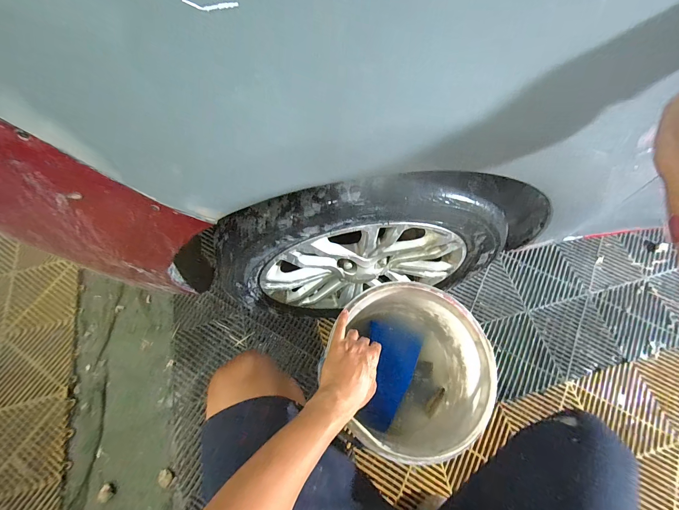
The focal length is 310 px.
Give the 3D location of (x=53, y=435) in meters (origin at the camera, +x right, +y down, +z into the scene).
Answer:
(-0.707, 0.447, 0.755)

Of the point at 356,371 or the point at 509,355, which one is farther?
the point at 509,355

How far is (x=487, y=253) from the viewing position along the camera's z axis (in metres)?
0.582

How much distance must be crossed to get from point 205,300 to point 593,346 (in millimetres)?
1107

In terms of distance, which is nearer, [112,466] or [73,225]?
[73,225]

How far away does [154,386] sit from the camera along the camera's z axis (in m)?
0.800

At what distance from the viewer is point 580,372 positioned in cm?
82.5

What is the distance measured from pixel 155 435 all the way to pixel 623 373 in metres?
1.226

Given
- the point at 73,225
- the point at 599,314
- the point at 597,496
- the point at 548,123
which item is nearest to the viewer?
the point at 548,123

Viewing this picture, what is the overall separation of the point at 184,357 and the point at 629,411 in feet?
3.849

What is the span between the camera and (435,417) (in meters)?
0.663

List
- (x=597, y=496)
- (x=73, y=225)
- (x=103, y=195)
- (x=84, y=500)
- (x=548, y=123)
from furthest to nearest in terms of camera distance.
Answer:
(x=84, y=500) → (x=597, y=496) → (x=73, y=225) → (x=103, y=195) → (x=548, y=123)

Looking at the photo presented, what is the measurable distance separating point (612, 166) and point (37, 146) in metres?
0.581

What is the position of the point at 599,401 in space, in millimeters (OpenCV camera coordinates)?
(699, 394, 822)

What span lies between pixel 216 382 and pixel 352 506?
0.945 ft

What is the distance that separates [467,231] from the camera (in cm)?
49.0

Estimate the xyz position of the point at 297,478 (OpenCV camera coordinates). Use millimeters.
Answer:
(-50, 271, 371)

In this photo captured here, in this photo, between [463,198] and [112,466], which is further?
[112,466]

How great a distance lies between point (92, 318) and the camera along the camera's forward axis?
892 millimetres

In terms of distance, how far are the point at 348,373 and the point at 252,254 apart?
239 mm

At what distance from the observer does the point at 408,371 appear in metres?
0.714

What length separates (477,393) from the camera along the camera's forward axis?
1.829 ft

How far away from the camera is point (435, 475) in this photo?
2.405 ft
